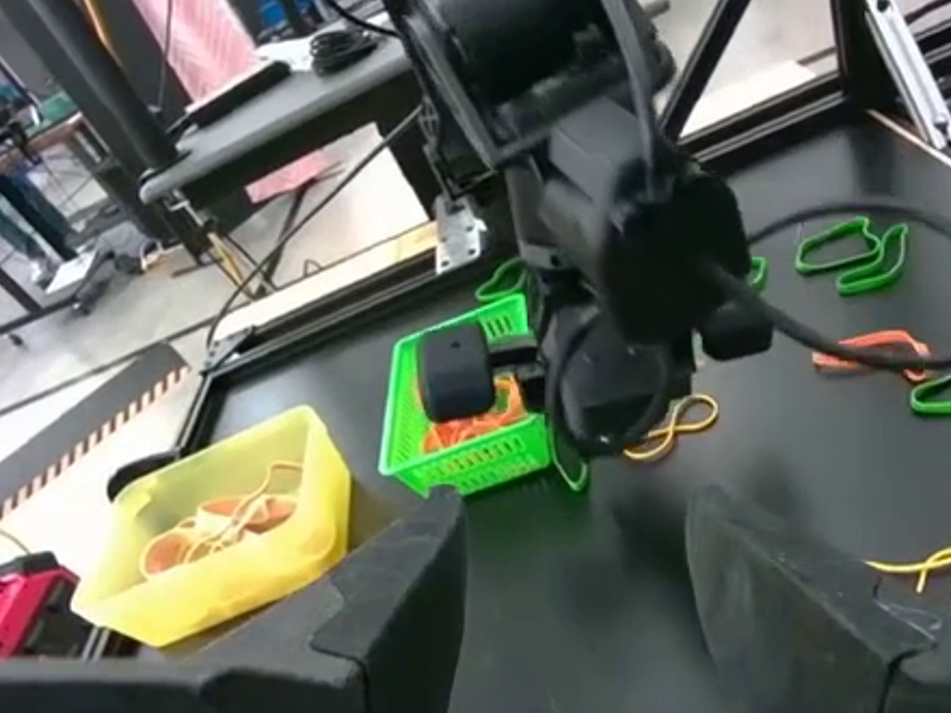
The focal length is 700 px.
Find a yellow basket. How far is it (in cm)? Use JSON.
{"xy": [167, 606], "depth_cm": 48.0}
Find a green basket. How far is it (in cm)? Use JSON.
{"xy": [502, 454], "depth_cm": 46.5}
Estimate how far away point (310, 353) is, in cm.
74.9
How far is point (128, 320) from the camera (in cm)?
377.1
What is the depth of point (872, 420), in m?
0.404
